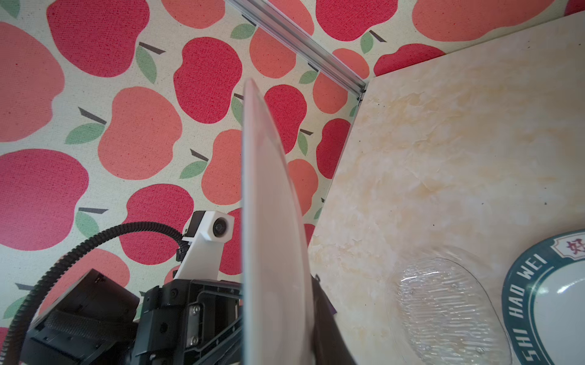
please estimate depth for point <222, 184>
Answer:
53.0 centimeters
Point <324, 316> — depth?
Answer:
6.8 centimeters
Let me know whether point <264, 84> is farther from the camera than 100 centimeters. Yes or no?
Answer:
no
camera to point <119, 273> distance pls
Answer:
46.1 centimeters
